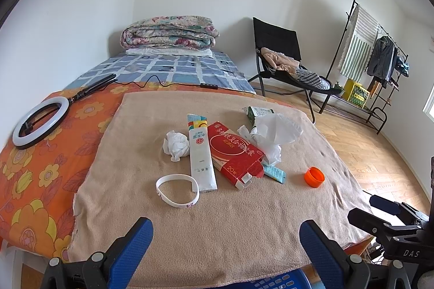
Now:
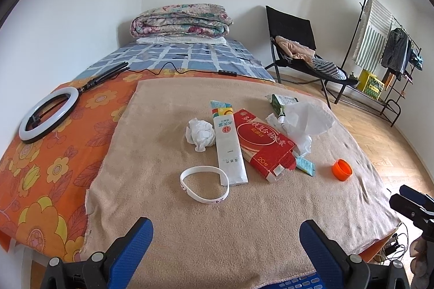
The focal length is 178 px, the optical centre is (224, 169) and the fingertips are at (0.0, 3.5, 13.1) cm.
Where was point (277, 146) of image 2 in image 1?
[246, 156]
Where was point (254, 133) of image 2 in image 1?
[226, 144]
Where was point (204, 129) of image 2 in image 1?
[179, 141]
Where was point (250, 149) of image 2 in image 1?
[220, 159]
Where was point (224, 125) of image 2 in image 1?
[198, 137]
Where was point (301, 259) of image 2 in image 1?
[268, 260]
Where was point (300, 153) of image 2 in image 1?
[269, 162]
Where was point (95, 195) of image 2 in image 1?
[82, 199]
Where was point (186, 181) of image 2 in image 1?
[161, 188]
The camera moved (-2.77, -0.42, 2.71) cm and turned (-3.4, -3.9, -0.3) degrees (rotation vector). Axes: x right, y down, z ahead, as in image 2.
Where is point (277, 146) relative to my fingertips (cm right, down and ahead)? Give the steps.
Match in image 1: (246, 156)
Lens distortion: too large to triangulate
Estimated depth ≈ 29.1 cm
Right of the camera ≈ 9.0 cm
Down from the camera ≈ -4.0 cm
From the fingertips = (right, down, depth) − fingertips = (9.0, -4.0, 29.1) − (0.0, 3.5, 13.1) = (9.0, -7.5, 16.0) cm
Would closing now pinch that exact spot? no
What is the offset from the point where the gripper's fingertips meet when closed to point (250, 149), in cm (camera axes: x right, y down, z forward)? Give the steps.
Match in image 1: (220, 159)
Lens distortion: small
With the camera's turn undone = (220, 159) rotated by (3.4, 3.9, 0.3) degrees = (232, 148)
Disparity in x = 232 − 250 = -18 px
Pixels from centre = 232 − 224 = 8 px
Depth = (focal length × move right − pixels from centre × move ahead) ÷ disparity = (178 × (-2.77) − 8 × 2.71) ÷ (-18) = (-493.06 − 21.68) ÷ (-18) = -514.74 ÷ (-18) = 28.6 cm
Right of the camera = (x − centre x) × depth ÷ focal length = (250 − 224) × 28.6 ÷ 178 = 4.2 cm
Down from the camera = (y − centre y) × depth ÷ focal length = (149 − 169) × 28.6 ÷ 178 = -3.2 cm
From the fingertips = (right, down, depth) − fingertips = (4.2, -3.2, 28.6) − (0.0, 3.5, 13.1) = (4.2, -6.7, 15.5) cm
Would closing now pinch that exact spot? no
